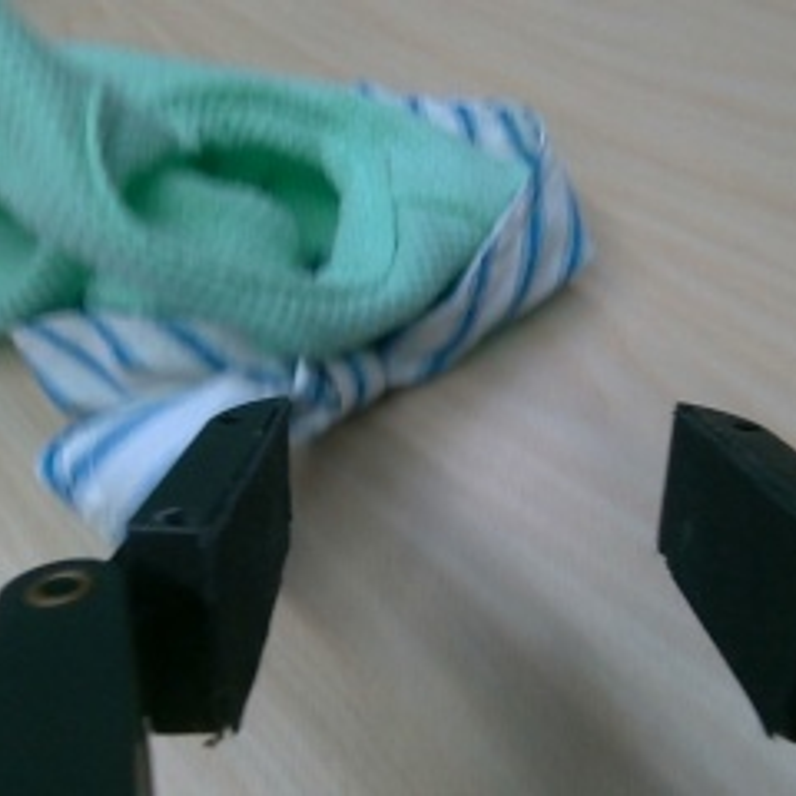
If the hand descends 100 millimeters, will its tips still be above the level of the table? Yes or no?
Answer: no
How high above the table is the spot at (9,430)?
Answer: It's 0 millimeters up.
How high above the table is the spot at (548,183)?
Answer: Its height is 28 millimeters.
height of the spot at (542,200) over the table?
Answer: It's 27 millimeters up.
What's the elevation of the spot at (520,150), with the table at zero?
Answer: Its height is 27 millimeters.
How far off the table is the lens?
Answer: It's 145 millimeters up.
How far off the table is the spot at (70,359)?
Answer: It's 15 millimeters up.
